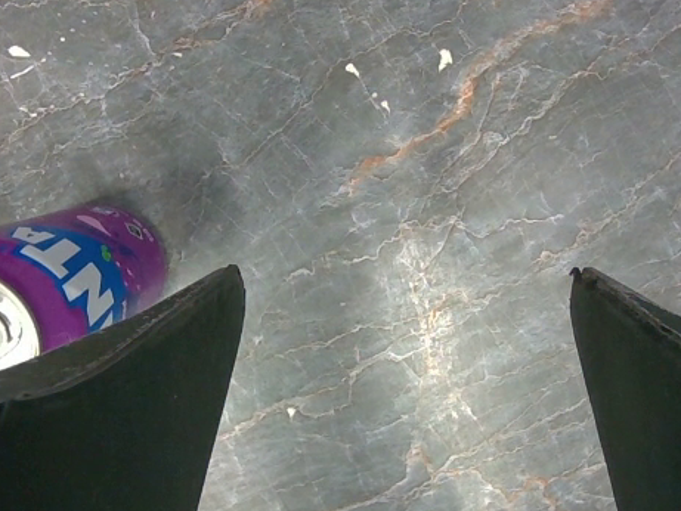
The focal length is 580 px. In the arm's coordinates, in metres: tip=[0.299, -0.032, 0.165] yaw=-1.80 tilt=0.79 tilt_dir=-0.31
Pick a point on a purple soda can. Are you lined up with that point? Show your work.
Purple soda can: pixel (33, 285)
Going straight down, the gripper lands at: (382, 222)
Offset right in the picture ≈ -0.119 m
Offset up in the picture ≈ -0.008 m
Picture right, in the arm's axes = (cos(yaw), sin(yaw)) = (cos(-1.80), sin(-1.80)) = (-0.227, -0.974)
Picture up, in the arm's axes = (-sin(yaw), cos(yaw)) = (0.974, -0.227)
Move = offset right × picture right + offset up × picture up = -0.119 × (-0.227, -0.974) + (-0.008) × (0.974, -0.227) = (0.019, 0.118) m
Target = tip + move = (0.299, -0.032) + (0.019, 0.118) = (0.318, 0.086) m
Distance to move = √(0.019² + 0.118²) = 0.120 m
Lined up (within 0.02 m)? 0.120 ≥ 0.02, so no
